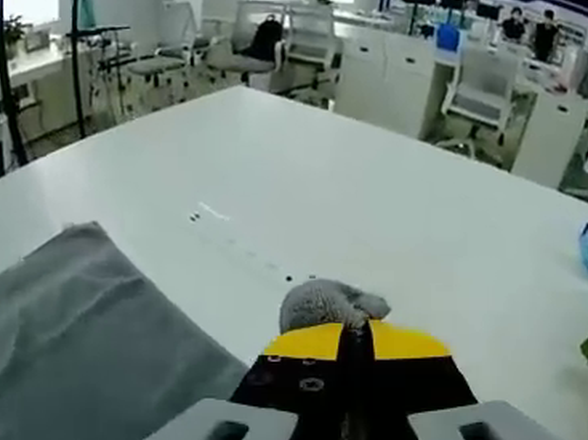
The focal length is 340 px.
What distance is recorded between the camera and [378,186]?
669mm

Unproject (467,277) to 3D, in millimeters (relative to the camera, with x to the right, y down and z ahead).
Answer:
(261, 96, 471)

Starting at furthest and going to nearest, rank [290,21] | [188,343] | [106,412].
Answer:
[290,21]
[188,343]
[106,412]

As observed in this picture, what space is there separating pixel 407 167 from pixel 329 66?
2204 millimetres

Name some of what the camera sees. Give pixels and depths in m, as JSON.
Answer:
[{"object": "white bench", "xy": [345, 199], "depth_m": 0.627}]

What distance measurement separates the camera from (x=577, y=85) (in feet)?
6.57

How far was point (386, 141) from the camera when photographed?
2.773ft

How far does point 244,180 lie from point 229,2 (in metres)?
4.35

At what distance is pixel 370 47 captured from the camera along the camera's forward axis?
2.38 metres

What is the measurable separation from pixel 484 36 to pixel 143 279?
126.38 inches

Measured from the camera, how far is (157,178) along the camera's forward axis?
25.41 inches

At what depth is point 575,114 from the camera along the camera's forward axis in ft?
5.42

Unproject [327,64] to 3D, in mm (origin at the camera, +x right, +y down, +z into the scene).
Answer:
(256, -1282, 2598)

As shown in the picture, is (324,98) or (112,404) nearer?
(112,404)

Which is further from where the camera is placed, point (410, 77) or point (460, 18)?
point (460, 18)

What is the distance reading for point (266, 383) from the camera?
8.0 cm

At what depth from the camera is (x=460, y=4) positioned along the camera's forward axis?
4.26 m

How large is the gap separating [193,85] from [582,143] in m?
3.75
